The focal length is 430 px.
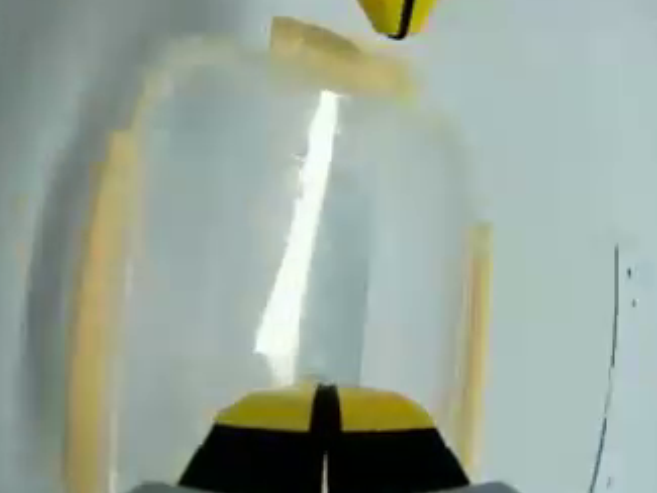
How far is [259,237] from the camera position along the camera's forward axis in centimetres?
20.9

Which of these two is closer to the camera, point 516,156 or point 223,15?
point 223,15

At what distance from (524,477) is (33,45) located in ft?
1.44

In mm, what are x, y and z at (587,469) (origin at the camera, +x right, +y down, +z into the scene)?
(252, 229, 321)

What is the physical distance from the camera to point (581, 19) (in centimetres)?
41.9

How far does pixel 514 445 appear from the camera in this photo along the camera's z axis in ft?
0.90

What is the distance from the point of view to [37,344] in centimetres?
15.6

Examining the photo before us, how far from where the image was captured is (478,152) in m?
0.28

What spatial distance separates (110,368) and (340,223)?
140 millimetres

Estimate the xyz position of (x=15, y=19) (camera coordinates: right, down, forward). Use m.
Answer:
(-0.169, -0.116, 0.156)

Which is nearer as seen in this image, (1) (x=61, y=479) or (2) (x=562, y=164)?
(1) (x=61, y=479)

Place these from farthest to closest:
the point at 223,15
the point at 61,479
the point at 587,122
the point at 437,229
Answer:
1. the point at 587,122
2. the point at 437,229
3. the point at 223,15
4. the point at 61,479

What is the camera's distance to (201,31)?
0.20m

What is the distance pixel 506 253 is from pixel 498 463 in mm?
157

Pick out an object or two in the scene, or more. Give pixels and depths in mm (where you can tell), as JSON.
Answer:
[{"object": "storage box", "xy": [279, 285], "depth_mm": 211}, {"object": "clear lid", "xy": [259, 215]}, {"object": "shorter end latch", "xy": [340, 57]}]

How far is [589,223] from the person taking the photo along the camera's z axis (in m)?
0.35

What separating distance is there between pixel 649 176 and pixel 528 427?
15.35 inches

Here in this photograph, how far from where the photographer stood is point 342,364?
0.22 metres
